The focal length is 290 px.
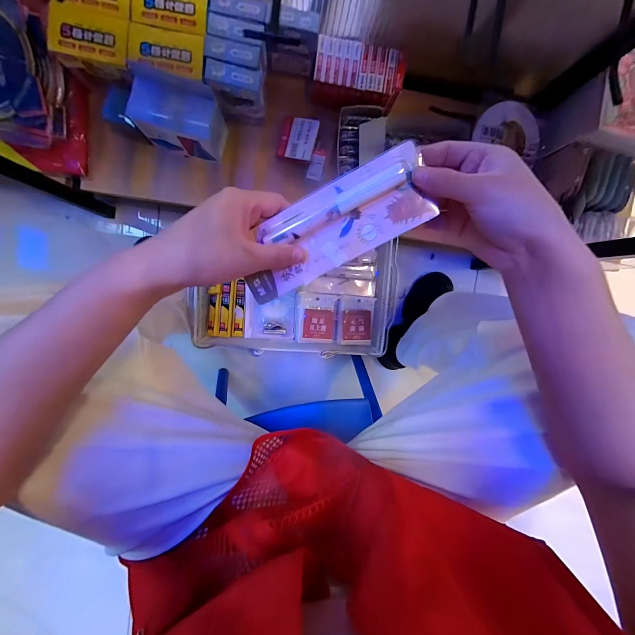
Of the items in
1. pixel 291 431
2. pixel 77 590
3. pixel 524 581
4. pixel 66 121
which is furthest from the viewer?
pixel 66 121

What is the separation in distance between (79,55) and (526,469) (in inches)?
30.71

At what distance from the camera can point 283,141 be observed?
55.4 cm

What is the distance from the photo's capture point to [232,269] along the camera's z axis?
21.0 cm

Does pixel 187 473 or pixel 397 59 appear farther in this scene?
pixel 397 59

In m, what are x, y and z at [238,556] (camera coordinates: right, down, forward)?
(-0.071, 0.213, 0.263)

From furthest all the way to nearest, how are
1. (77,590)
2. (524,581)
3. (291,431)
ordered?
(291,431), (77,590), (524,581)

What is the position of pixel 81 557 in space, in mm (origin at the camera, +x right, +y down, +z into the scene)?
(-225, 230, 281)

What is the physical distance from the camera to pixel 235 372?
0.73m

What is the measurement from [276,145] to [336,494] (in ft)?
1.95

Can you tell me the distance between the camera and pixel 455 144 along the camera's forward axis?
22.6cm

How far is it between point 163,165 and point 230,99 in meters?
0.17

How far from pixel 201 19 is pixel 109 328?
50.7 cm

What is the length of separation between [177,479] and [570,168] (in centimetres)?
77.2

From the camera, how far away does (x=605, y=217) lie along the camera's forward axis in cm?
57.2

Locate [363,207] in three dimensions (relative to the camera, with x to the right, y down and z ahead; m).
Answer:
(0.036, -0.087, 0.234)

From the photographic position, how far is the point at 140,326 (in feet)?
1.25

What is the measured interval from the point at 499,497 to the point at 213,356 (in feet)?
2.01

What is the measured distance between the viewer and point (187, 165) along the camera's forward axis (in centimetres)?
54.9

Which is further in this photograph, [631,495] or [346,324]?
[346,324]

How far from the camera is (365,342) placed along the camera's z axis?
594 mm

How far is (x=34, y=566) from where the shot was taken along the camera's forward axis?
0.767 feet

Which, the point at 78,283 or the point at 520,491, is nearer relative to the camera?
the point at 78,283
